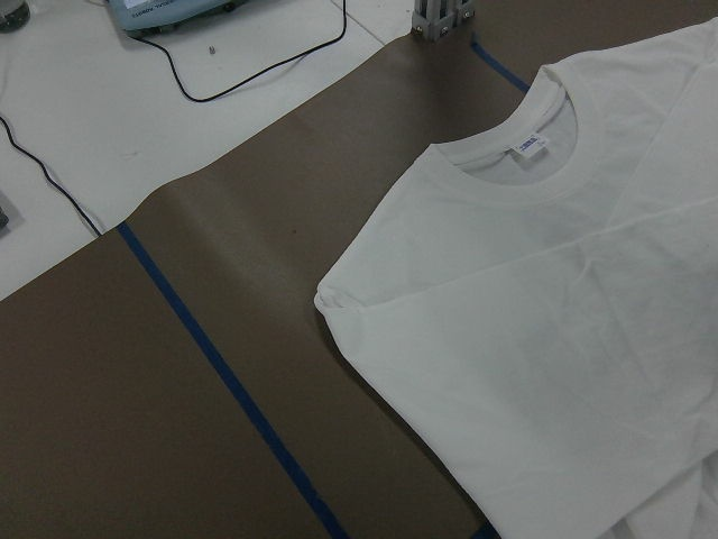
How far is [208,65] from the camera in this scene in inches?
28.30

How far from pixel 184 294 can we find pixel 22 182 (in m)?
0.36

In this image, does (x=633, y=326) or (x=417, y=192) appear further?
(x=417, y=192)

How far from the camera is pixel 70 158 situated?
664 mm

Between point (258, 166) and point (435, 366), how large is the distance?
257mm

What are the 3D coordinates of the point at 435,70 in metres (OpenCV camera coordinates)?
(0.080, -0.212, 0.547)

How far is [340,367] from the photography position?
42.0 centimetres

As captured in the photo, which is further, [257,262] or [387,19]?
[387,19]

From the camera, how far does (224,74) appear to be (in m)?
0.71

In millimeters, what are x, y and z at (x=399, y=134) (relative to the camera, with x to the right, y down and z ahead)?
(40, -136, 515)

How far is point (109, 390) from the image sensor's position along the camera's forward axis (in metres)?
0.42

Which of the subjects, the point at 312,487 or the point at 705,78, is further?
the point at 705,78

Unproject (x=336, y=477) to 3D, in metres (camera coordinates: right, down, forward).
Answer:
(-0.017, 0.151, 0.385)

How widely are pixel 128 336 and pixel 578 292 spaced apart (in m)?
0.38

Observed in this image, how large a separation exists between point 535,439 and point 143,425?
0.30 metres

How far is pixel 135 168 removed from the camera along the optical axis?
650mm

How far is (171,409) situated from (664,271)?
0.42 metres

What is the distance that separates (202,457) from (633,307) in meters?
0.36

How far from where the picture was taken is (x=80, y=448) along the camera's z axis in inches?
15.97

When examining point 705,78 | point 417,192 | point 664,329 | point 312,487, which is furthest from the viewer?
point 705,78

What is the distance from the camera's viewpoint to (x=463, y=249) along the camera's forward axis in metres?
0.46

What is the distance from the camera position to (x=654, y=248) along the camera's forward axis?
1.457ft

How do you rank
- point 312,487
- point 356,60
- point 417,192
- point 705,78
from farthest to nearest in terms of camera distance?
1. point 356,60
2. point 705,78
3. point 417,192
4. point 312,487
